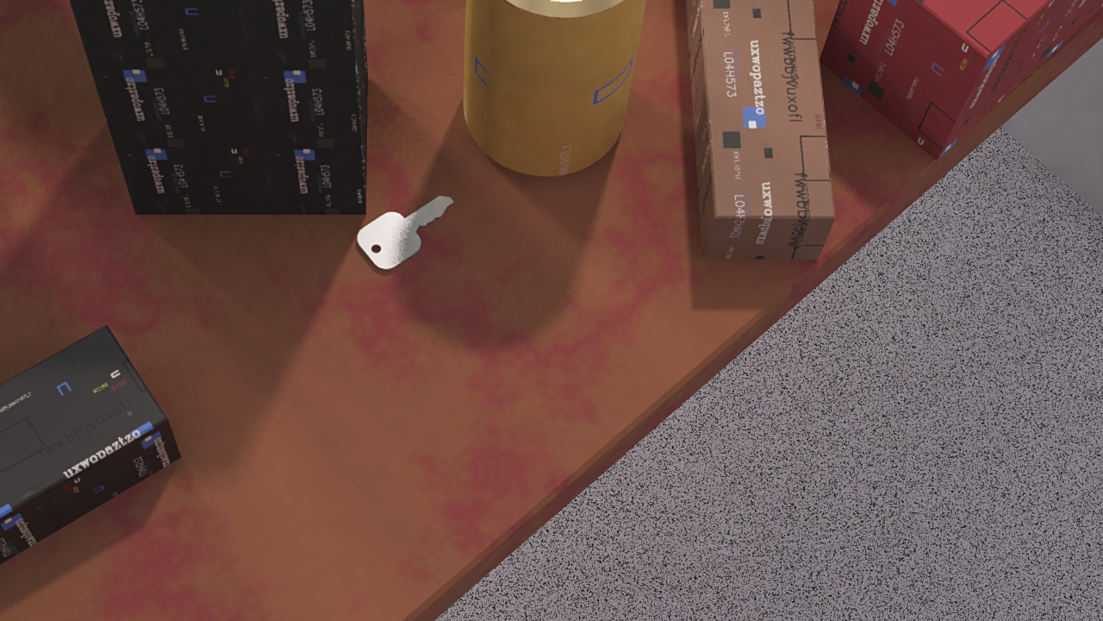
Operator: When you look at this picture and think about how far things are from the camera, which would you say is nearer, the spot at 1051,219 or the spot at 850,103?
Robot: Going with the spot at 850,103.
Operator: When you look at this picture and think about how far things are from the camera, which would you say is nearer, the spot at 925,417 or the key seen at 399,235?
Robot: Going with the key seen at 399,235.
Operator: When you look at this picture and think about how far things are from the camera, which would you say is nearer, the spot at 747,558 or the spot at 119,411?
Robot: Going with the spot at 119,411.
Operator: When you look at this picture and think about how far things are from the camera, which would you say is nearer, the spot at 208,4 or the spot at 332,155?
Robot: Going with the spot at 208,4.
